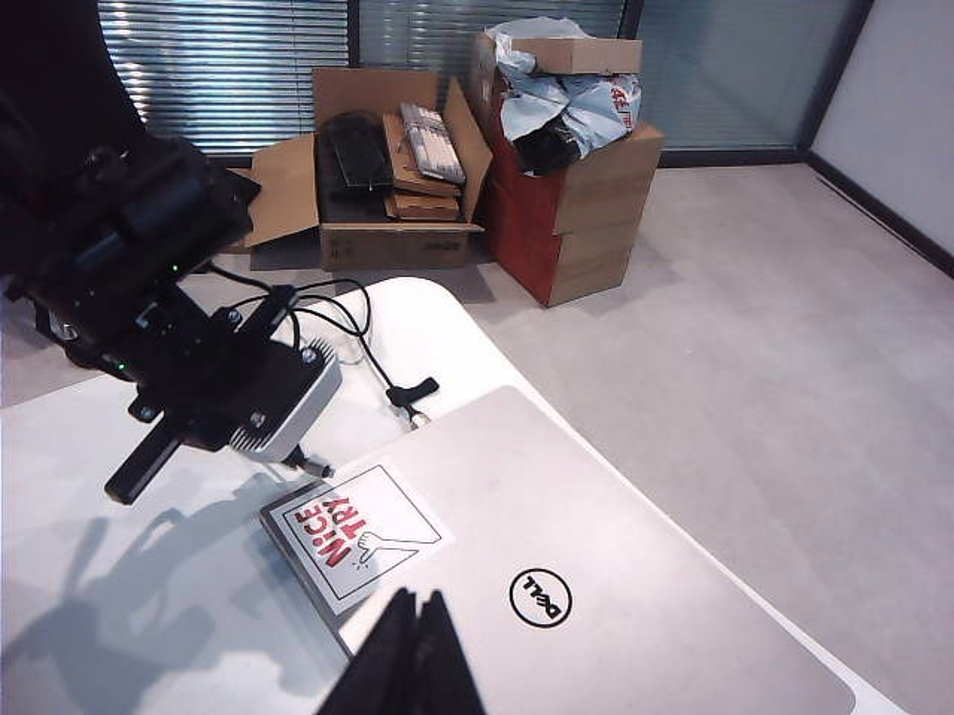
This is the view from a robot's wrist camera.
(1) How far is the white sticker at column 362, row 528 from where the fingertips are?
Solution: 375 millimeters.
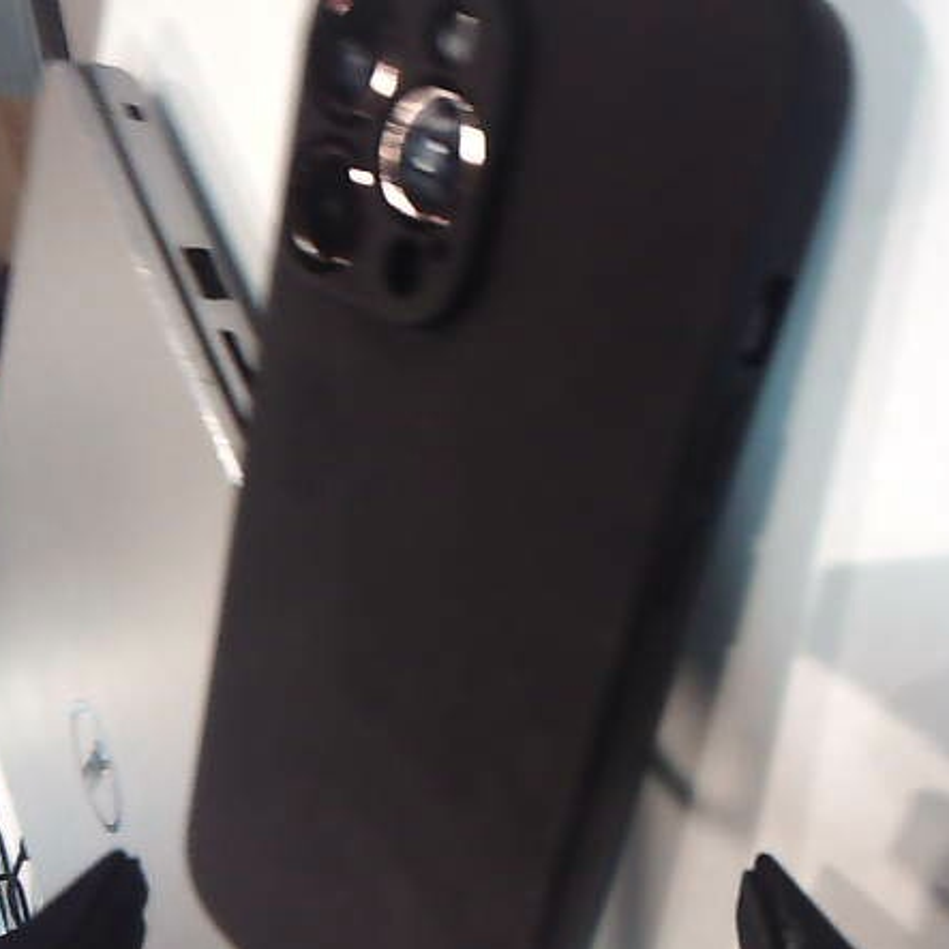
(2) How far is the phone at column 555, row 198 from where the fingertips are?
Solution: 75 millimeters.
